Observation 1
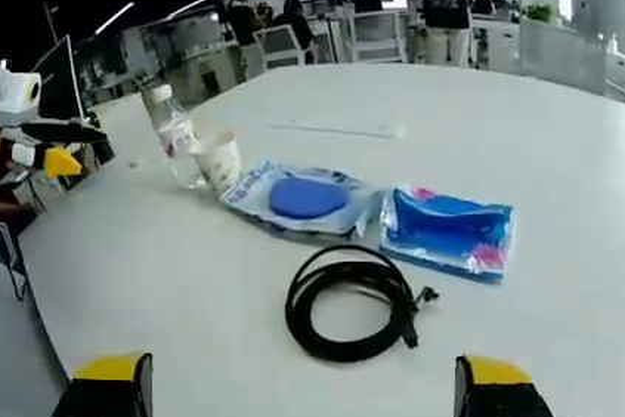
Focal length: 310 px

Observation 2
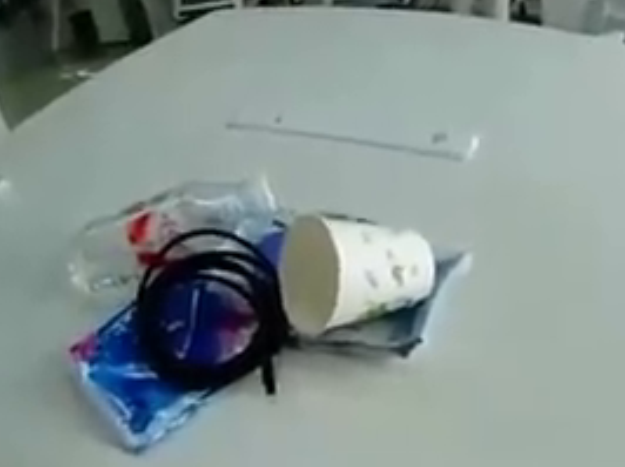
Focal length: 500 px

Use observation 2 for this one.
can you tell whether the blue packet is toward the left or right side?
Left
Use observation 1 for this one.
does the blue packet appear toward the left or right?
Right
